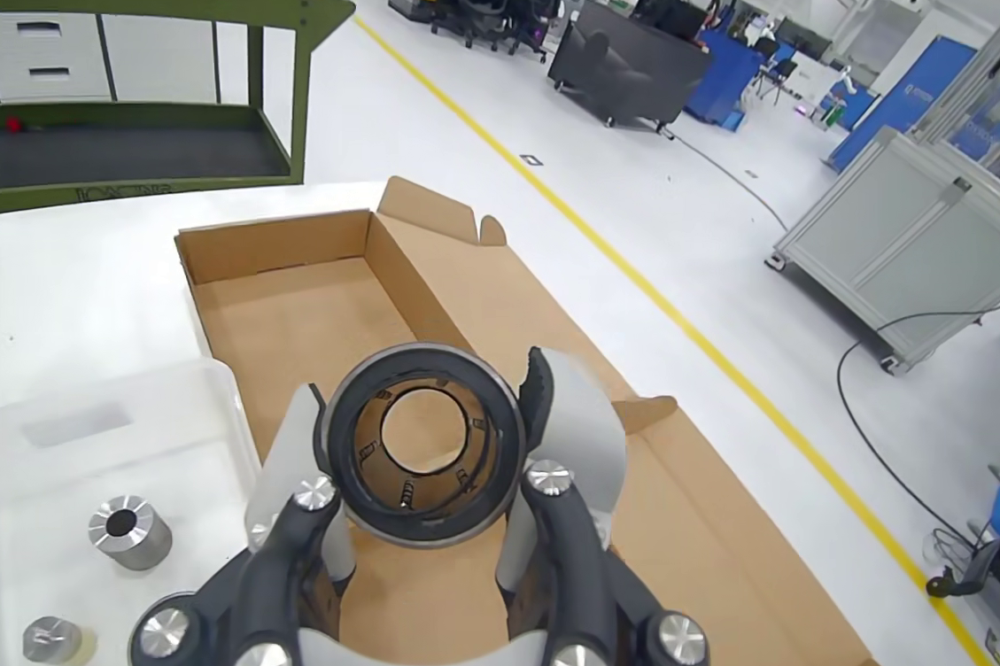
The physical length of the silver cylinder at pixel (x=126, y=528) comes to roughly 5.7 centimetres.
Looking through the camera, the silver cylinder at pixel (x=126, y=528) is about 27.3 centimetres away.
